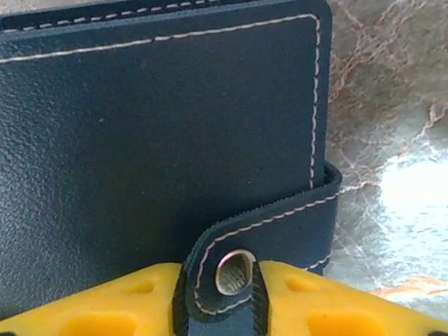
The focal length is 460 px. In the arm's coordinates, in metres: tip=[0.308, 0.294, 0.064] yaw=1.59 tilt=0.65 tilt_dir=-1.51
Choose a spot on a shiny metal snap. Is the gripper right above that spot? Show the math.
Shiny metal snap: pixel (235, 265)
Going straight down, the gripper lands at: (222, 281)
Offset right in the image ≈ 0.002 m
Offset up in the image ≈ 0.005 m
Image right, in the arm's axes = (cos(yaw), sin(yaw)) = (cos(1.59), sin(1.59)) = (-0.019, 1.000)
Image up, in the arm's axes = (-sin(yaw), cos(yaw)) = (-1.000, -0.019)
Move = offset right · image right + offset up · image up = 0.002 · (-0.019, 1.000) + 0.005 · (-1.000, -0.019) = (-0.005, 0.002) m
Target = tip + move = (0.308, 0.294) + (-0.005, 0.002) = (0.303, 0.296) m
Length of the move = √((-0.005)² + 0.002²) = 0.005 m
Lined up (within 0.02 m)? 0.005 < 0.02, so yes
